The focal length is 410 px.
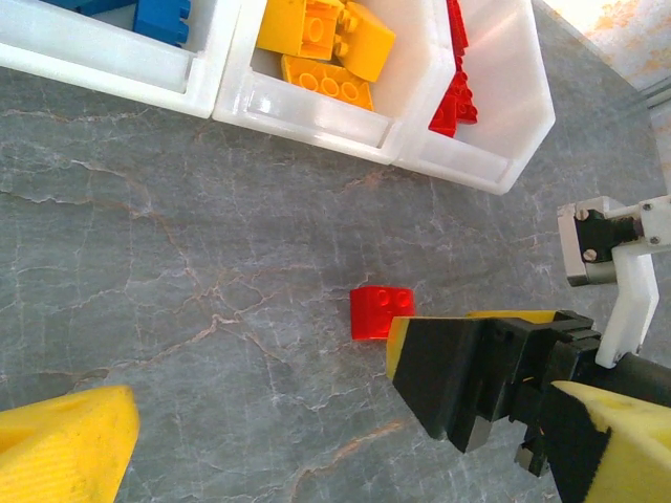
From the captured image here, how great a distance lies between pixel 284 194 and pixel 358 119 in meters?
0.063

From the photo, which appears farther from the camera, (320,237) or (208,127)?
(320,237)

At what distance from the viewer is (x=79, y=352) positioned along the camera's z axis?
0.181 m

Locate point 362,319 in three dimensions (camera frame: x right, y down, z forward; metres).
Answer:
(0.020, 0.041, 0.254)

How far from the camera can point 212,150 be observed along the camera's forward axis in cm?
23.8

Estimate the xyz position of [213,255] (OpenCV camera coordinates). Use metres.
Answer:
(-0.064, 0.001, 0.224)

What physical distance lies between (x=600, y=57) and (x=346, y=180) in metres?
0.568

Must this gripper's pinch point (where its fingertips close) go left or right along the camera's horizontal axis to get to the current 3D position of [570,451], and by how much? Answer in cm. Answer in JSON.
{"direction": "right", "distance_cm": 4.7}

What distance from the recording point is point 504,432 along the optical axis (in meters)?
0.310

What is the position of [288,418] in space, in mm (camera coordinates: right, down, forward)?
(-23, 91, 224)

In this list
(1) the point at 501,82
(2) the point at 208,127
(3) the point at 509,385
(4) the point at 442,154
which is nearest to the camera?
(3) the point at 509,385

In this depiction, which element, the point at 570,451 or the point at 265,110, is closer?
the point at 570,451

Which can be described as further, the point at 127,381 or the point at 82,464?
the point at 127,381

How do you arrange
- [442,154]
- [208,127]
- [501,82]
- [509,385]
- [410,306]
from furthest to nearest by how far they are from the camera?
[501,82] → [442,154] → [410,306] → [208,127] → [509,385]

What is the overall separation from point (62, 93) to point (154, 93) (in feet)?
0.170

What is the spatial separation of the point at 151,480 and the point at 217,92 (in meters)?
0.184

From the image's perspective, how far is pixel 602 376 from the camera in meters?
0.173

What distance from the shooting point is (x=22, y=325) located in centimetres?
17.2

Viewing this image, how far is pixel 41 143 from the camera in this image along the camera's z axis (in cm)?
19.3

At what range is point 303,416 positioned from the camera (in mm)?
229

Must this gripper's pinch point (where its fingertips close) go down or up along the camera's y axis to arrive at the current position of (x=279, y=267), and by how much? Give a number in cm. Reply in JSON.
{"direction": "up", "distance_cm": 2.6}

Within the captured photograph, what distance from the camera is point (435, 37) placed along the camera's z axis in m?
0.245

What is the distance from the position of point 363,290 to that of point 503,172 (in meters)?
0.159

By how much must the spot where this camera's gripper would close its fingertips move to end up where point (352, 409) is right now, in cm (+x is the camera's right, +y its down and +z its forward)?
(1.2, 5.9, 15.3)

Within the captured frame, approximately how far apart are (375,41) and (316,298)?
16.5cm

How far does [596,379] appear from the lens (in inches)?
6.84

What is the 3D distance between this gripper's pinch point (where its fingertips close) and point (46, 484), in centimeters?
5.5
